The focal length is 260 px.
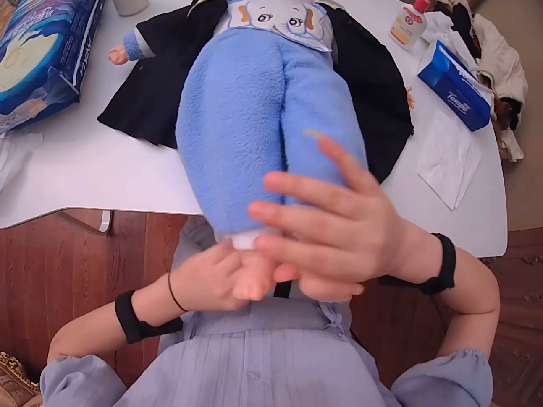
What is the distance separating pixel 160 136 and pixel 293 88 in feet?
0.609

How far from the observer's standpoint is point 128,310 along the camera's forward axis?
0.254 meters

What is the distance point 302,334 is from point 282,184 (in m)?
0.187

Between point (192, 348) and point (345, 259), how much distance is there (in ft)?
0.627

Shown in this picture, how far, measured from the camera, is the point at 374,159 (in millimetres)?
324

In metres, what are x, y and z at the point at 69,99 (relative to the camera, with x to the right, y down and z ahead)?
(-0.284, -0.161, 0.265)

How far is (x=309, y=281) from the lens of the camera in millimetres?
188

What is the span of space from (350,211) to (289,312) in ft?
0.737

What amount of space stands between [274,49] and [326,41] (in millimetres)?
108

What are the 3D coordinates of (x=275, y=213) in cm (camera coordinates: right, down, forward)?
(0.2, 0.6, 17.1)

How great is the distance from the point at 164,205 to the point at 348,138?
23.2 cm

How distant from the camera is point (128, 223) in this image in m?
0.980

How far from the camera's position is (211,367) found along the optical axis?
0.702ft

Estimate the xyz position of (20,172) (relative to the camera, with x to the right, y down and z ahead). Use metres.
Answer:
(-0.406, -0.060, 0.270)

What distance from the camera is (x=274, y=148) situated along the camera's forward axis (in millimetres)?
227

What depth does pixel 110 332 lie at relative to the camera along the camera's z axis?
237 millimetres

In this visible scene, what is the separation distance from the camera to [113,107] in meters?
0.302

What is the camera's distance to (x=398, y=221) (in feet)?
0.649
